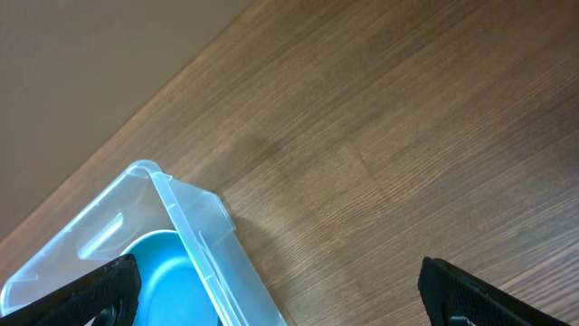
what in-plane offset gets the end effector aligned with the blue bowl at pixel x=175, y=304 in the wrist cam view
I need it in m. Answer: Left: 0.146 meters, then down: 0.255 meters.
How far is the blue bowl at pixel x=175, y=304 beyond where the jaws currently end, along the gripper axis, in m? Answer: Around 0.195 meters.
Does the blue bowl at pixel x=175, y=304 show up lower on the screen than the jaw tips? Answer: Yes.
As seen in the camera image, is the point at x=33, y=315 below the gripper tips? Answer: Yes.
